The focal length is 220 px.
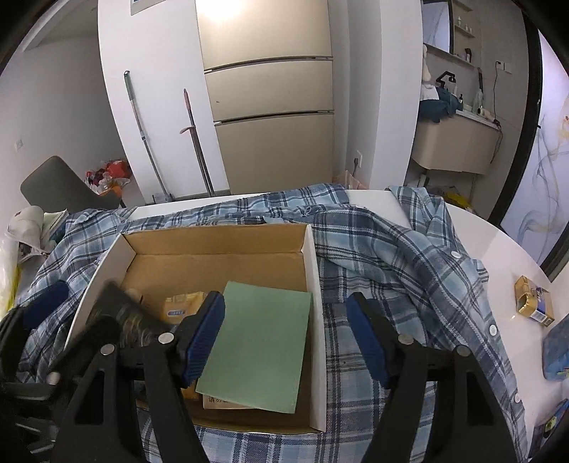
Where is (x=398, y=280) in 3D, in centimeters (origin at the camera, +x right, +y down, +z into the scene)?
(11.3, 4.2, 19.1)

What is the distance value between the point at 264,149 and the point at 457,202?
1.682 m

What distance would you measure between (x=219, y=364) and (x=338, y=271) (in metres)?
0.147

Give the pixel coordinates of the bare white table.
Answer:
(505, 256)

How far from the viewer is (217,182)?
1.569m

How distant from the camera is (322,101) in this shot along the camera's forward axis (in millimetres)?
773

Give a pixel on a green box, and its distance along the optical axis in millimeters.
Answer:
(260,346), 140 millimeters

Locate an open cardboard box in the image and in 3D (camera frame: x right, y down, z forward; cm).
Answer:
(313, 271), at (2.4, 2.7, 17.2)

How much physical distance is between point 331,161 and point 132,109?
1.395 metres

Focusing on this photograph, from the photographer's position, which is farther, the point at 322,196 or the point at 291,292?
the point at 322,196

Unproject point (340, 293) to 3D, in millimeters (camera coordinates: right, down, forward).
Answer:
(55, 54, 202)

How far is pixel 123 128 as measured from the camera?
3.753 feet

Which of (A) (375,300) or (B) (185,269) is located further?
(B) (185,269)

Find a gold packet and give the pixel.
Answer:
[533, 301]

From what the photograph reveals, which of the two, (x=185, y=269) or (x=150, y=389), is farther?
(x=185, y=269)

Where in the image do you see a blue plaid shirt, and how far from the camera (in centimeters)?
(391, 249), 20.3 centimeters

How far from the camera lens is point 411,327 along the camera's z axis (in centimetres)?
15.9

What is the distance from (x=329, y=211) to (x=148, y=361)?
24.3 cm

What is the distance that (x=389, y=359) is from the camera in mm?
62

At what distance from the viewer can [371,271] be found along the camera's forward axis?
20.9 centimetres

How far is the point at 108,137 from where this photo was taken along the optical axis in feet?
6.870

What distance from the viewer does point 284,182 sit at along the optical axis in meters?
1.052

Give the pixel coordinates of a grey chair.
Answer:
(60,189)
